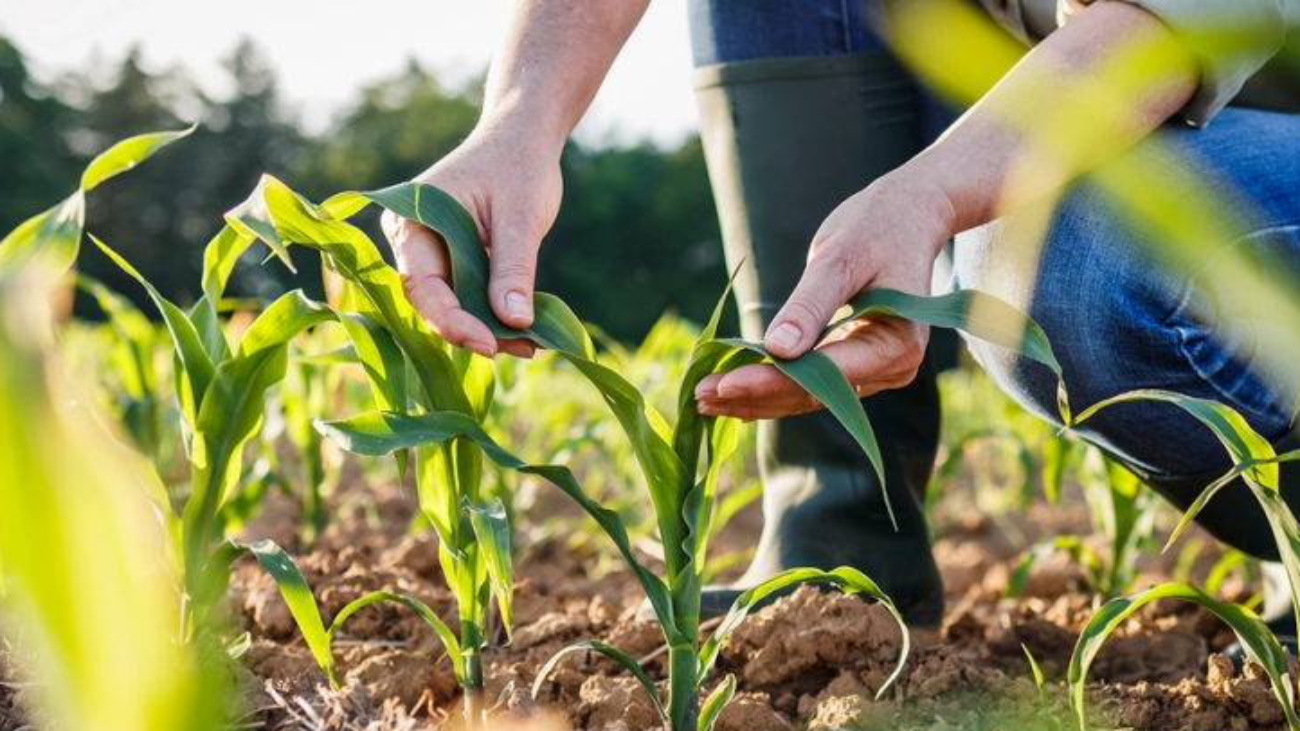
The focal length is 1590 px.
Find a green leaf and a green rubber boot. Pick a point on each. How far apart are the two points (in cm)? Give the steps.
Green leaf: at (460, 425), depth ~ 77.5 cm
Green rubber boot: at (771, 225), depth ~ 112.4 cm
Offset in the image plane ~ 23.0 cm
Depth offset = 112.4 - 77.5 = 34.9 cm
Straight-line distance = sqrt(offset in the image plane**2 + depth offset**2) = sqrt(23.0**2 + 34.9**2) = 41.8 cm
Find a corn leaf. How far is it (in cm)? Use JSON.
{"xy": [1273, 508], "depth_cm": 74.1}
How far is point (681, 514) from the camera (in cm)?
78.7
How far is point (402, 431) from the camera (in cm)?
75.5
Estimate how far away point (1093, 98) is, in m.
0.85
